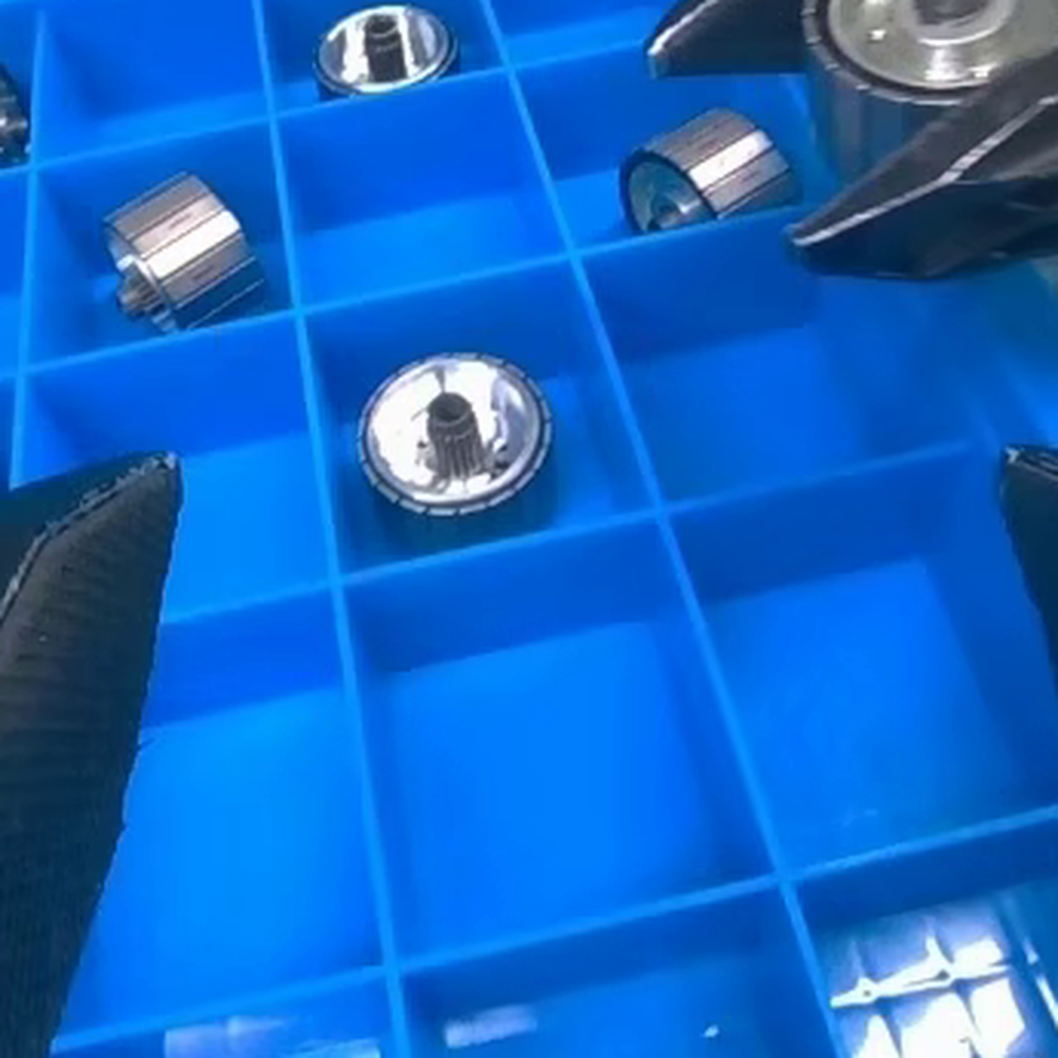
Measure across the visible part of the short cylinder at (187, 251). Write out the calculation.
Real span ≈ 2.9 cm
Endpoints: (117, 287), (241, 225)
Apparent span = √((241 - 117)² + (287 - 225)²) = 139 px
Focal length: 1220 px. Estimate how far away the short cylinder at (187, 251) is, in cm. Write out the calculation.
Depth = focal length · real span / apparent span = 1220 · 2.9 / 139 = 25.5 cm
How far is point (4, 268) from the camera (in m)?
0.262
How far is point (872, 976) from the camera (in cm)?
17.1
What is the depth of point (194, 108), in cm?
29.6
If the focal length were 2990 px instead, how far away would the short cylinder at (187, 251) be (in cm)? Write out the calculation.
Depth = focal length · real span / apparent span = 2990 · 2.9 / 139 = 62.4 cm
